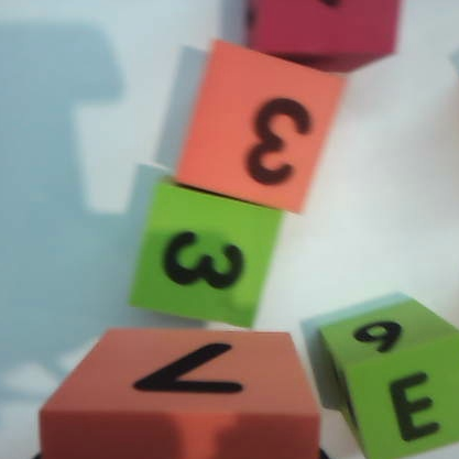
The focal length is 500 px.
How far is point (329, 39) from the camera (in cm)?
17.5
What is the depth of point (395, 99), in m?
0.231
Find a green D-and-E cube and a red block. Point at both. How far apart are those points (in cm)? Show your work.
Green D-and-E cube: pixel (401, 359), depth ≈ 20.7 cm
Red block: pixel (327, 34), depth ≈ 17.5 cm
Gap in the image plane ≈ 12.5 cm
Depth gap = 20.7 - 17.5 = 3.2 cm
Distance = √(gap in the image plane² + depth gap²) = √(12.5² + 3.2²) = 12.9 cm
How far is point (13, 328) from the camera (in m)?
0.242
